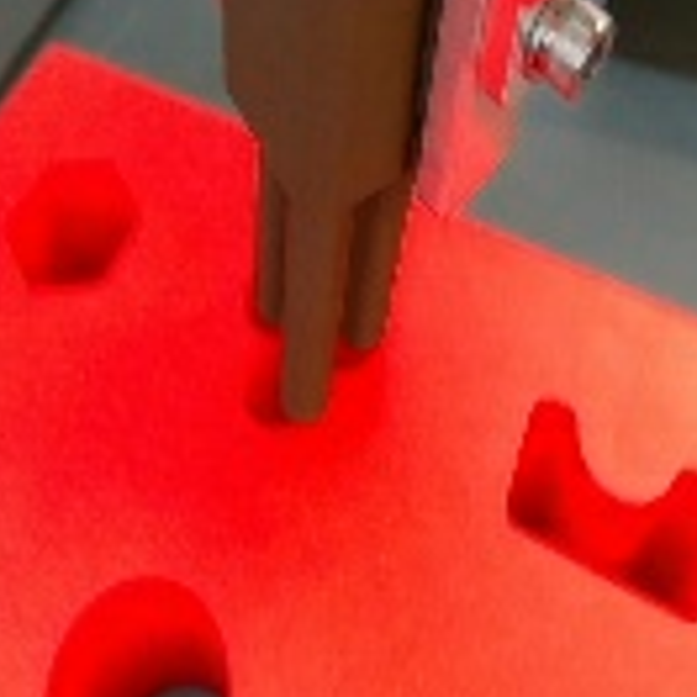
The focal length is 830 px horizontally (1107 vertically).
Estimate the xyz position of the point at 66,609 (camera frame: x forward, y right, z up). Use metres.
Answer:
(0.170, -0.058, -0.040)

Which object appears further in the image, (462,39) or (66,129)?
(66,129)

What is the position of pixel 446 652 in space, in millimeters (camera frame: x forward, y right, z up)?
(167, 19, -44)

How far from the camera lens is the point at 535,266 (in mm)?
208

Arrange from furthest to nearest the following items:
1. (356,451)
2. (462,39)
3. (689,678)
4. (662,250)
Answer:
1. (662,250)
2. (356,451)
3. (689,678)
4. (462,39)

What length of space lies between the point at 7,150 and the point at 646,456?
176 millimetres

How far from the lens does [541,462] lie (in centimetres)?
20.2

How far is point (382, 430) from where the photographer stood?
0.188 m

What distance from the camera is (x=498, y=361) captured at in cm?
19.6

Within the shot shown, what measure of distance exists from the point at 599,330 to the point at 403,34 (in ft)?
0.353

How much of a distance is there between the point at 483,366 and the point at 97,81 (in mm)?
130

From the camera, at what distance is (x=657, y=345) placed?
0.198 metres

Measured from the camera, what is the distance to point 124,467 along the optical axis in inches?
7.24

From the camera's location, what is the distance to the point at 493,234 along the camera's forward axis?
21.3cm

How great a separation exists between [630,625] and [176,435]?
0.099 m

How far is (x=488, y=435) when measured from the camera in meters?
0.188

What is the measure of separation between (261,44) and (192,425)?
0.284 feet

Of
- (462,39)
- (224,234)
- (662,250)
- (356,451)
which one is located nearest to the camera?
(462,39)

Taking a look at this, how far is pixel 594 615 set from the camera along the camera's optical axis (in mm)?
171

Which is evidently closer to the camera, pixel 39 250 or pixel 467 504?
pixel 467 504

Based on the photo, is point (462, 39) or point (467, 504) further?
point (467, 504)

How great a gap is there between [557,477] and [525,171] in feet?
0.373

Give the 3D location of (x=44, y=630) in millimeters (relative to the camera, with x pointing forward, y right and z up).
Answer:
(168, -61, -42)
